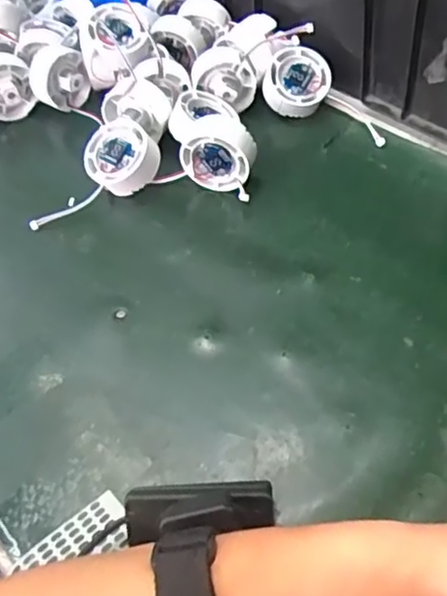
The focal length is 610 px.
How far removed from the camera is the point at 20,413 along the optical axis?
373 mm

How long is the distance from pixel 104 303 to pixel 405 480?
8.69 inches

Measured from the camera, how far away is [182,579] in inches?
9.48

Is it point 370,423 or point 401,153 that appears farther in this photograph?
point 401,153

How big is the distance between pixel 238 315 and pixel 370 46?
10.03 inches

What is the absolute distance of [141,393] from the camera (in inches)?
14.74

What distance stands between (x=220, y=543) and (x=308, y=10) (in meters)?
0.46

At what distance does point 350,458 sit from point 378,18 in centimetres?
34.2

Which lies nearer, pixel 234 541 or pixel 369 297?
pixel 234 541

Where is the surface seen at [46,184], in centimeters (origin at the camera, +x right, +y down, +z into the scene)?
(-16.1, -10.4, 55.6)

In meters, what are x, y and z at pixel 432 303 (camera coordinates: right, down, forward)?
(0.135, 0.004, 0.395)

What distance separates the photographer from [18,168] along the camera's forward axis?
56.0cm

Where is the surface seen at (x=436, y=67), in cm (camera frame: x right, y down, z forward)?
(15.9, -17.2, 45.0)

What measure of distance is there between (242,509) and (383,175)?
294 mm

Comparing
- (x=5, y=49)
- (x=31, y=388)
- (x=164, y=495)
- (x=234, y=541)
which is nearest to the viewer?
(x=234, y=541)

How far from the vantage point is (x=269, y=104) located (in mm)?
529

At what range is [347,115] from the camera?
51.9 cm

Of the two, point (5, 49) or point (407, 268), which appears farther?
point (5, 49)

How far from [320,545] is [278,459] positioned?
90 mm

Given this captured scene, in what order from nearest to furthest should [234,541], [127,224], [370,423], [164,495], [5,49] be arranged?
[234,541] → [164,495] → [370,423] → [127,224] → [5,49]

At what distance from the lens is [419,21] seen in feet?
1.43

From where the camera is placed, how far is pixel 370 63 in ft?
1.65

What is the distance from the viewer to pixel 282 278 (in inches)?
16.60
